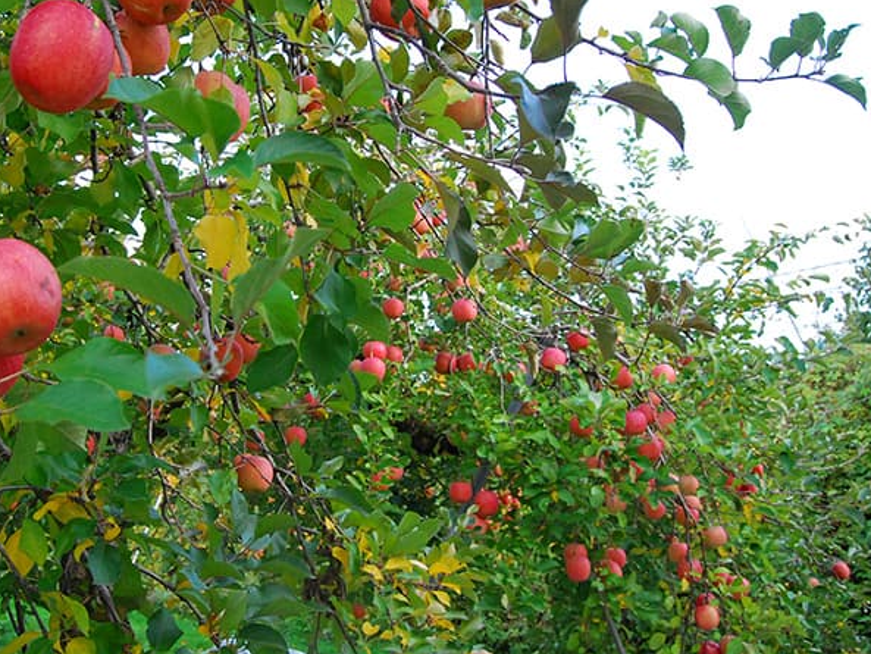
### From the camera's point of view, is the green leaf located at x=137, y=282 or the spot at x=550, y=103 farther away? Return JSON.
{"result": "spot at x=550, y=103"}

### Looking at this photo, what's the depth of the spot at x=37, y=77? Answer in mm. No need to be exact. Return JSON.
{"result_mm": 855}

### what depth is the spot at x=31, y=310 at
Answer in mm. No need to be exact. Return JSON.
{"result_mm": 721}

### What is the Euclidean distance between the green leaf located at x=137, y=282 and the spot at x=550, y=103? Answer in mm. No need to be exact. Return JSON.
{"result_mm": 364}

### Please estimate how far the spot at x=37, y=77 lies from the spot at x=31, y=310. Answer in mm. No need to be exact. Return JSON.
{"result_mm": 208}

